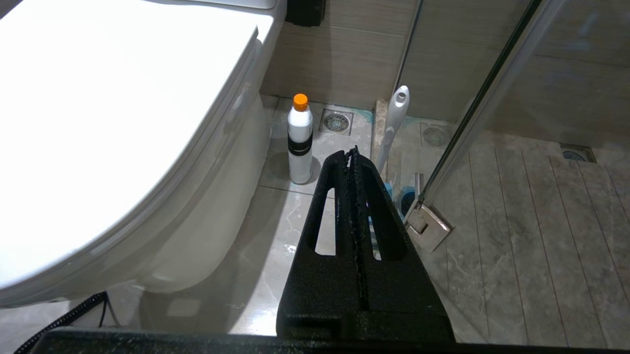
### Is the metal door hinge at pixel 426,225 more remote from the camera than the round floor drain at pixel 336,122?
no

### Is pixel 49,56 more remote from the camera than pixel 292,126?
no

### Is pixel 483,117 more remote from the camera than pixel 195,217?
no

### Is pixel 17,259 more remote from the camera than pixel 219,215?
no

### If I'm looking through this camera, how far away is pixel 425,42? Roughly is fine. Don't use digits.
eighty centimetres

### Calculate the distance from pixel 425,42 to the metal door hinge at pixel 426,225. Roughly is fine. Don't use digits.
fifty-two centimetres

### What's the as-the-crow-flies distance from the round floor drain at pixel 336,122 to pixel 195,217? Roughly is fine. Don't use digits.
fifty-six centimetres

